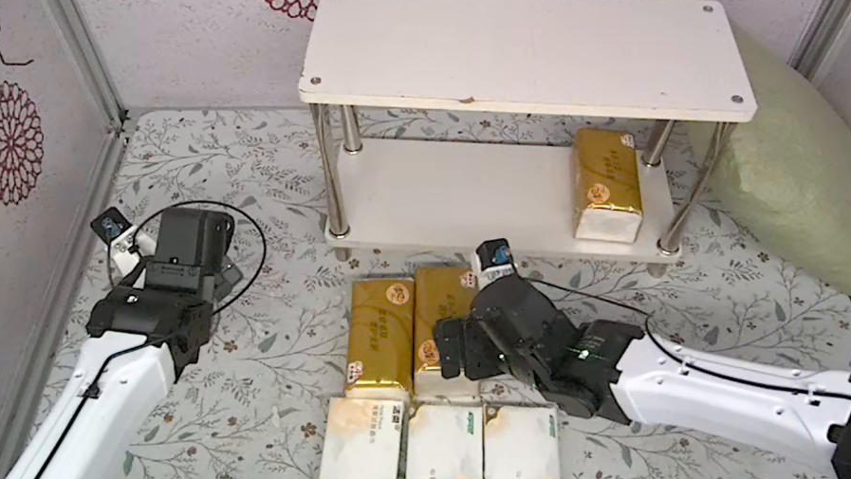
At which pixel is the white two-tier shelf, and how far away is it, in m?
(676, 55), 0.813 m
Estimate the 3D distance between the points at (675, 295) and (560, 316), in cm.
41.8
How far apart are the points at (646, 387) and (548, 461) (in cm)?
28.7
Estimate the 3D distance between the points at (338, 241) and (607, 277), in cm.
39.5
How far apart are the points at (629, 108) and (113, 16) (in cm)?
82.6
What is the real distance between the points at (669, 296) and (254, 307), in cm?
59.2
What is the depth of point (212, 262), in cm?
65.5
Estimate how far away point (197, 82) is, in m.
1.24
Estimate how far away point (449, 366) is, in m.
0.78
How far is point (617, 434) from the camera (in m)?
0.88
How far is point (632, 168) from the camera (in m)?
0.99
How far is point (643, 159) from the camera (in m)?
1.09
